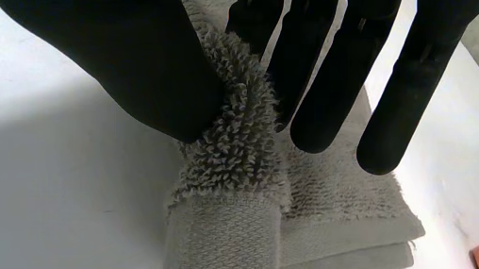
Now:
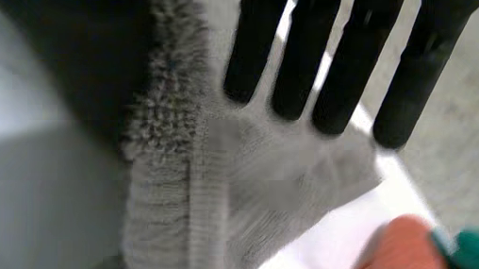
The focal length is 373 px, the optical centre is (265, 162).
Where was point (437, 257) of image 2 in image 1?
out of view
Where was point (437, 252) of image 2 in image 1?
out of view
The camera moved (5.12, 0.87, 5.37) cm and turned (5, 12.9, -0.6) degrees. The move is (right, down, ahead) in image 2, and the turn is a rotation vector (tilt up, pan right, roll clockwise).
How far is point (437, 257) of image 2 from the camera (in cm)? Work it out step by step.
In image 1: out of view, so can't triangulate
Estimated depth ≈ 26.4 cm
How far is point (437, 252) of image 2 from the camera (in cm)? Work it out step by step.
In image 1: out of view, so can't triangulate
Estimated depth ≈ 27.3 cm
